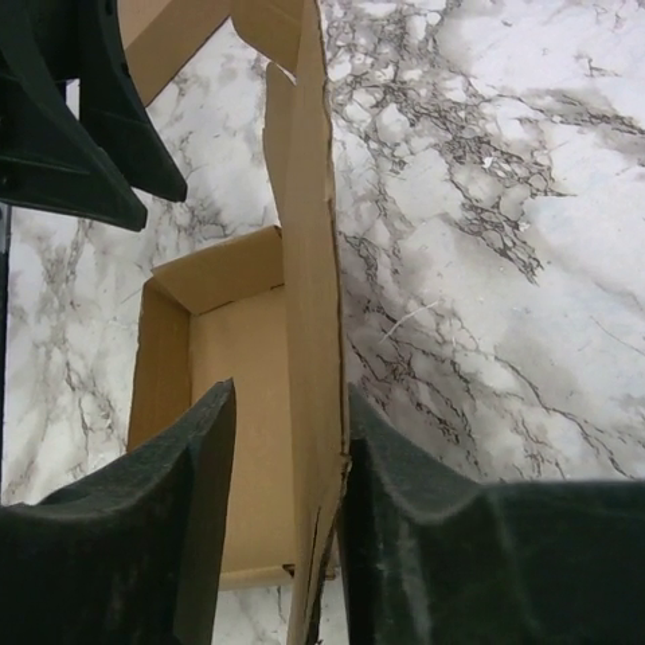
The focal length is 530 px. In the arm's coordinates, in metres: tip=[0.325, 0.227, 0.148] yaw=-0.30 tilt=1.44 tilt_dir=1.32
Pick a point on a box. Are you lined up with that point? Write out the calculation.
Box: at (245, 309)
Spot straight below the gripper: (401, 496)
Error right in the image ≈ -0.089 m
Error up in the image ≈ 0.129 m
Image right, in the arm's axes = (cos(yaw), sin(yaw)) = (cos(-0.30), sin(-0.30)) = (0.955, -0.296)
Image up, in the arm's axes = (-sin(yaw), cos(yaw)) = (0.296, 0.955)
Move = error right * image right + error up * image up = -0.089 * (0.955, -0.296) + 0.129 * (0.296, 0.955) = (-0.047, 0.150) m
Target = tip + move = (0.325, 0.227) + (-0.047, 0.150) = (0.278, 0.377) m
Length of the move = sqrt((-0.047)^2 + 0.150^2) = 0.157 m
Lined up (within 0.02 m)? 0.157 >= 0.02, so no
